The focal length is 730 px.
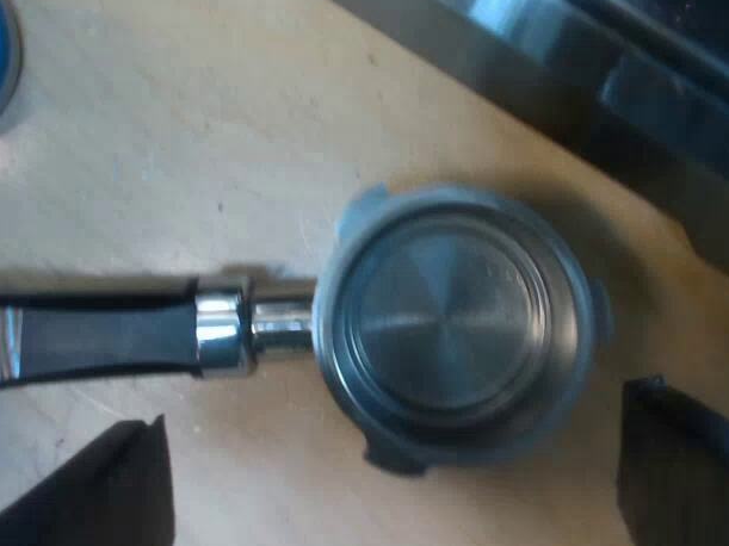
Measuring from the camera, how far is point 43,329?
17.9cm

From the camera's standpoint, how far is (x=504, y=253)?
16.6 centimetres

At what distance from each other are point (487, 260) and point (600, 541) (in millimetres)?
86

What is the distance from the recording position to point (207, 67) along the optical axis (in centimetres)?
19.3

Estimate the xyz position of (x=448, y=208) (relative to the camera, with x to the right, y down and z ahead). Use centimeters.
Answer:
(1.8, -1.4, 15.7)

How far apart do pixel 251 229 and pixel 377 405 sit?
62mm

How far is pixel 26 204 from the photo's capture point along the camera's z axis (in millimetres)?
199

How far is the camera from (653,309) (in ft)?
0.619

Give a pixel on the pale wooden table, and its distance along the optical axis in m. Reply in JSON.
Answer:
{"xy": [158, 146], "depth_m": 0.195}

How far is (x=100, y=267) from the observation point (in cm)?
19.8

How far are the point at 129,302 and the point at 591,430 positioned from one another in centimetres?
12.3

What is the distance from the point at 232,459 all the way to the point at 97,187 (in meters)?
0.082

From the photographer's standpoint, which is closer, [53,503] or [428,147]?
[53,503]

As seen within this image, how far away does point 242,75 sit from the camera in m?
0.192

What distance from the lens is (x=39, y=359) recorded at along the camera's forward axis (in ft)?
0.588

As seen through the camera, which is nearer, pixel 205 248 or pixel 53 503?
pixel 53 503

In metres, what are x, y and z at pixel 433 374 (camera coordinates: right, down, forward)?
(0.016, 0.024, 0.171)

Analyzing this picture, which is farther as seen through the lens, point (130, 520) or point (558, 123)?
point (558, 123)
